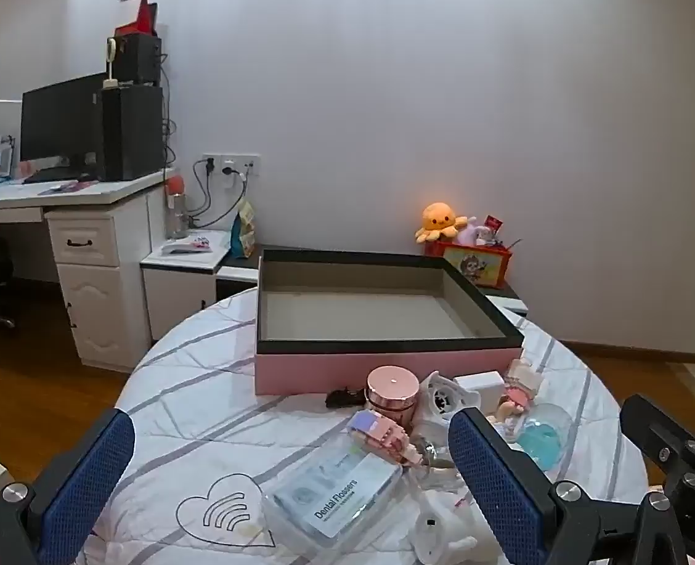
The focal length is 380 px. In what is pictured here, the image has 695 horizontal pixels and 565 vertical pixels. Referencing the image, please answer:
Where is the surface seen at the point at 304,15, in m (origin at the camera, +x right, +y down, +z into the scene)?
(-0.128, -1.085, 1.256)

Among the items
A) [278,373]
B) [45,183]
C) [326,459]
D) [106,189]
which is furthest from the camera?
[45,183]

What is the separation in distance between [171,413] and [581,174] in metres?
1.865

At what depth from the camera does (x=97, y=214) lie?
3.345 ft

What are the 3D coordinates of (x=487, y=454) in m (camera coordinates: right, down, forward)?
(0.037, 0.042, 0.084)

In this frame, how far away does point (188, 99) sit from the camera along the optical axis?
1.377 m

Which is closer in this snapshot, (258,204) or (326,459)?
(326,459)

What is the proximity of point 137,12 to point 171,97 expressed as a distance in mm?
439

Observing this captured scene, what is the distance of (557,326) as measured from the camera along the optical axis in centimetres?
181.0

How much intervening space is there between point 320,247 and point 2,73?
2078mm

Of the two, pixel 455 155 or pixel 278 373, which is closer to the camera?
pixel 278 373

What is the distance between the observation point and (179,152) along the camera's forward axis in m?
1.469

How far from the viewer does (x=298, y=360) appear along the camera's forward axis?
33.1cm

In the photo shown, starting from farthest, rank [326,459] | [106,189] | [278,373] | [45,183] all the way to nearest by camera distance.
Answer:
1. [45,183]
2. [106,189]
3. [278,373]
4. [326,459]

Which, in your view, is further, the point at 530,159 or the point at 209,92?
the point at 530,159

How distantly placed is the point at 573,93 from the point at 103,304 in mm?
2157

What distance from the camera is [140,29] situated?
103.4cm

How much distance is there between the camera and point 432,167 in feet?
4.978

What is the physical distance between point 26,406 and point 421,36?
2126 mm

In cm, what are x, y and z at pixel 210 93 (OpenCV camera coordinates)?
(-54.2, -79.9, 137.3)

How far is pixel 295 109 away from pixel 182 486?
146.8cm

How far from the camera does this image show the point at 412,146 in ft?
4.872

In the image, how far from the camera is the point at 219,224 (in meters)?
1.586
